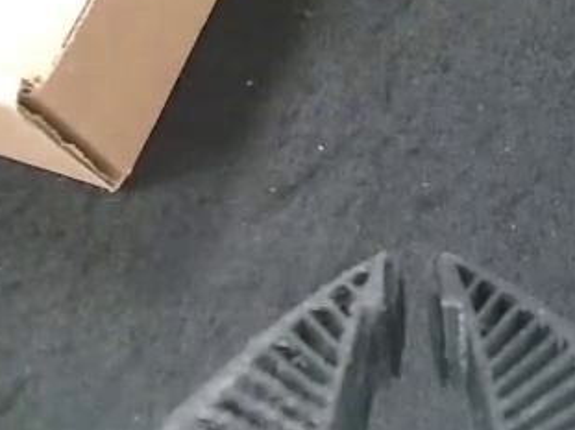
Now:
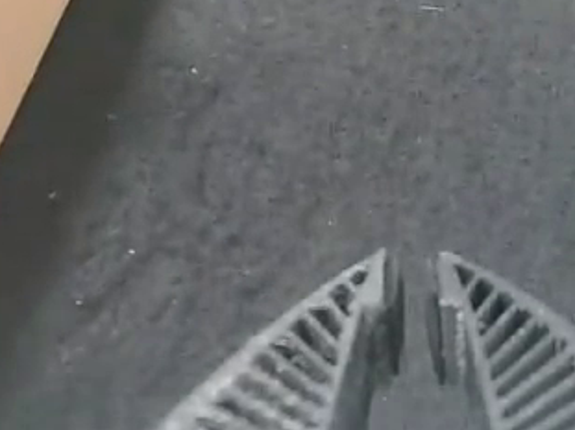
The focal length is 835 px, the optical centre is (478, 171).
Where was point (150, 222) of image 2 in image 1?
[339, 122]
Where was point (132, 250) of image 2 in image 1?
[321, 146]
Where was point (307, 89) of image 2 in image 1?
[494, 12]
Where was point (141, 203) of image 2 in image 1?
[331, 102]
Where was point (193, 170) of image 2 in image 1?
[381, 77]
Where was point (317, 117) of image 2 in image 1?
[501, 41]
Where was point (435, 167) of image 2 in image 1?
out of view
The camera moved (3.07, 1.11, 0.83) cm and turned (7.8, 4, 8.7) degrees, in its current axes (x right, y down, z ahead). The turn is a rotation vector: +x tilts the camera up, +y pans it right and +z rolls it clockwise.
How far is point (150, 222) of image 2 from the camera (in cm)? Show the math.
Match in image 1: (339, 122)
Lens distortion: small
Without the rotation = (339, 122) rotated by (-7.8, -4, -8.7) degrees = (281, 262)
Parallax in x = 281 - 150 = 131 px
Pixels from centre = 281 - 478 = -197 px
Depth = (focal length * move right - pixels from centre * move ahead) / parallax = (835 * 3.07 - (-197) * 0.83) / 131 = (2563.45 - (-163.51)) / 131 = 2726.96 / 131 = 20.8 cm
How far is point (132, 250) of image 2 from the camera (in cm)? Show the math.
Match in image 1: (321, 146)
Lens distortion: small
Without the rotation = (321, 146) rotated by (-7.8, -4, -8.7) degrees = (265, 289)
Parallax in x = 265 - 132 = 133 px
Pixels from centre = 265 - 478 = -213 px
Depth = (focal length * move right - pixels from centre * move ahead) / parallax = (835 * 3.07 - (-213) * 0.83) / 133 = (2563.45 - (-176.79)) / 133 = 2740.24 / 133 = 20.6 cm
